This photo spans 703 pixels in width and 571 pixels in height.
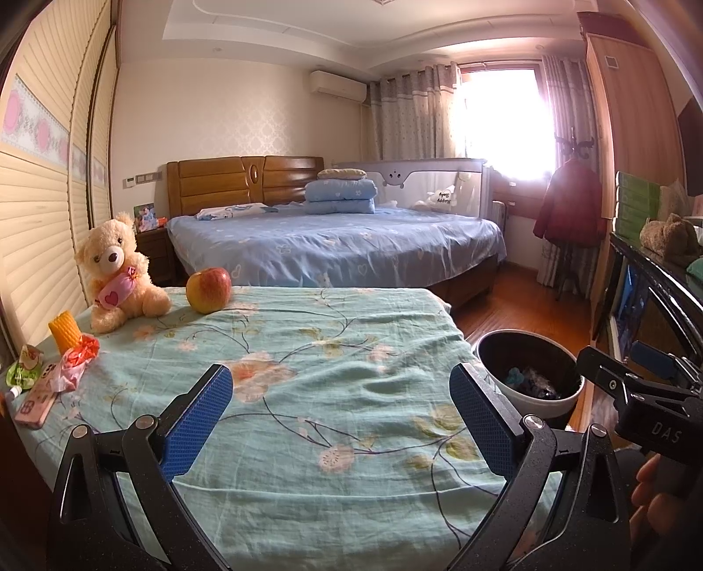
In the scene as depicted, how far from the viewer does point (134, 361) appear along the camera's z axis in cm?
31.1

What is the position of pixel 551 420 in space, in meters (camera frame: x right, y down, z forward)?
(0.284, 0.176, 0.246)

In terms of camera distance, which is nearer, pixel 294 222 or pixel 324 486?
pixel 324 486

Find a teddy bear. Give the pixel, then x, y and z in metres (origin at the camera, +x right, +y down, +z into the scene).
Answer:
(117,275), at (-0.411, -0.026, 0.381)

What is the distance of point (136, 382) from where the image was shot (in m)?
0.270

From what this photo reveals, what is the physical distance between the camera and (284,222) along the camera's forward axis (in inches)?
59.33

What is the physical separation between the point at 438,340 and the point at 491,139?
9.273 feet

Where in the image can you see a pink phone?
(38,404)

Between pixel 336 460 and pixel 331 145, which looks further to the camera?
pixel 331 145

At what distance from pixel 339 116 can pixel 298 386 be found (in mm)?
3587

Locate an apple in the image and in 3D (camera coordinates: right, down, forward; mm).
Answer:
(209, 290), at (-231, 3, 449)

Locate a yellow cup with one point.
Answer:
[64,330]

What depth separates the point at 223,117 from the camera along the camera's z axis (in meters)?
2.186

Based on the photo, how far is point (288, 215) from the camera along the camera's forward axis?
194.3cm

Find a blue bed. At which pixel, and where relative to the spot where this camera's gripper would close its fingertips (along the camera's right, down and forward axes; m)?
(334, 248), offset (-0.011, -0.152, 0.660)

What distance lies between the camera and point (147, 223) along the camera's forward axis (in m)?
1.832

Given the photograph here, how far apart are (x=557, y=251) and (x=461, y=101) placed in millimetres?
1840

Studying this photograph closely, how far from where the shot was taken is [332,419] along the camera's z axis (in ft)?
0.805

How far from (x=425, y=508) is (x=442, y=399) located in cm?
13.5

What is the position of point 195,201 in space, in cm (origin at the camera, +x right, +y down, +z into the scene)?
(-132.0, -81.2, 217.8)

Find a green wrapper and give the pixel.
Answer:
(20, 374)

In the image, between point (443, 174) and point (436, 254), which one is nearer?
point (436, 254)

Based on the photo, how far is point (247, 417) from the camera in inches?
9.58
